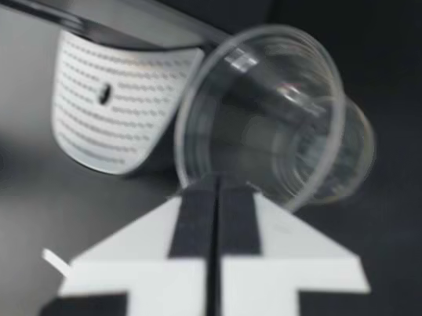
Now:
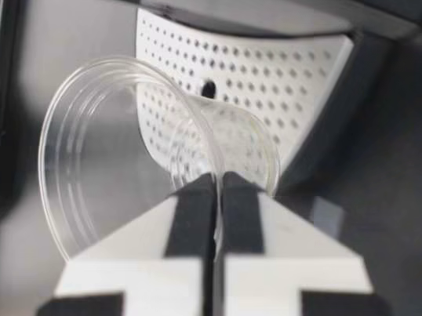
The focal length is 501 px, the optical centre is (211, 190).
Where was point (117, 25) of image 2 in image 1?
[51, 49]
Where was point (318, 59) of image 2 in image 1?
[180, 65]
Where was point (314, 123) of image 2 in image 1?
[176, 112]
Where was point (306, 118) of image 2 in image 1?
[171, 109]
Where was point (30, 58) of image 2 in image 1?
out of view
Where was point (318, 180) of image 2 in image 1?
hidden
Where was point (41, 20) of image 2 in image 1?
out of view
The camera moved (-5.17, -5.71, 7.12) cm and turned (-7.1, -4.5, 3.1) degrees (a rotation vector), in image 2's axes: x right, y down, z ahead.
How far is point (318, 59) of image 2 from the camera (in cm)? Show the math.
Match in image 1: (180, 65)
Lens distortion: small
With the camera's turn undone = (180, 65) rotated by (7.1, 4.5, -3.1) degrees = (210, -2)
Parallax in x = 210 - 318 = -108 px
Pixels from centre = 210 - 211 = -1 px
Depth = (focal length · move right - pixels from centre · move ahead) / parallax = (501 · (-5.17) - (-1) · 7.12) / (-108) = (-2590.17 - (-7.12)) / (-108) = -2583.05 / (-108) = 23.9 cm
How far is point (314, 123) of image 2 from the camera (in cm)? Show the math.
Match in image 1: (176, 112)
Lens distortion: small
With the camera's turn undone = (176, 112) rotated by (7.1, 4.5, -3.1) degrees = (209, 48)
Parallax in x = 209 - 314 = -105 px
Pixels from centre = 209 - 211 = -2 px
Depth = (focal length · move right - pixels from centre · move ahead) / parallax = (501 · (-5.17) - (-2) · 7.12) / (-105) = (-2590.17 - (-14.24)) / (-105) = -2575.93 / (-105) = 24.5 cm
